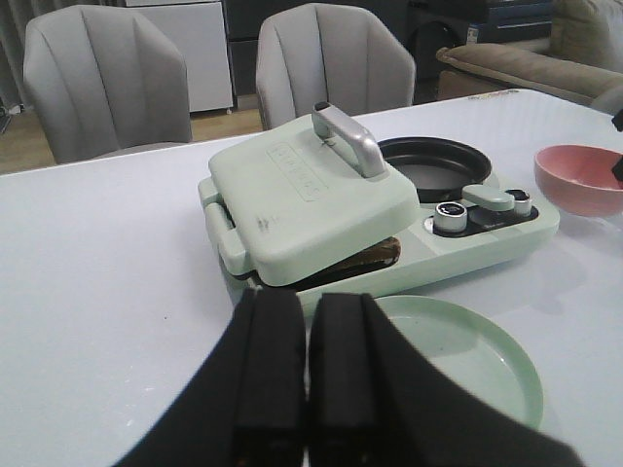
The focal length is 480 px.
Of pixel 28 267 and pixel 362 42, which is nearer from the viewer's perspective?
pixel 28 267

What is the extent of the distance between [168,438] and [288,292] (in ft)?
0.162

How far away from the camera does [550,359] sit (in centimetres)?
42.5

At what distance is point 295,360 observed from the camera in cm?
8.8

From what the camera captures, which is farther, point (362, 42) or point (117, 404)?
point (362, 42)

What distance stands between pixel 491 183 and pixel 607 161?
15.8 cm

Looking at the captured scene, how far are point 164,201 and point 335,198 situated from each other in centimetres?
35.6

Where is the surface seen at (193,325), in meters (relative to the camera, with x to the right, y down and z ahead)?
(-0.118, 0.113, 0.476)

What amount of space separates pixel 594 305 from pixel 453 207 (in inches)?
6.65

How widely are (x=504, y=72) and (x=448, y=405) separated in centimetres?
179.7

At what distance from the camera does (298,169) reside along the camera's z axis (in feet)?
1.653

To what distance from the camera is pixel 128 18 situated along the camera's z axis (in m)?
1.586

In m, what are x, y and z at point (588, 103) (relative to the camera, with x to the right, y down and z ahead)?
(0.813, -0.319, 1.418)

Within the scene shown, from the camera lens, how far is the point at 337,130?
48.1 cm

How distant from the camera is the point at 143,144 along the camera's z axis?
1714 mm

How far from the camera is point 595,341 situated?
443 mm

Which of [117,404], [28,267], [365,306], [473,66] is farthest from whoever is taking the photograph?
[473,66]

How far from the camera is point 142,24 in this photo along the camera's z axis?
1.591 metres

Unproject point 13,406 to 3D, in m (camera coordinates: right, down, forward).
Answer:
(-0.248, 0.161, 0.398)

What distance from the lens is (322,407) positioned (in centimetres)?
8.1

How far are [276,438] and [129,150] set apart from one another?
172.8 centimetres

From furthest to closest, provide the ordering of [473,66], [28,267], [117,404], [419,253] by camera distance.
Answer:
[473,66] → [28,267] → [419,253] → [117,404]

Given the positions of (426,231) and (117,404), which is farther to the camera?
(426,231)
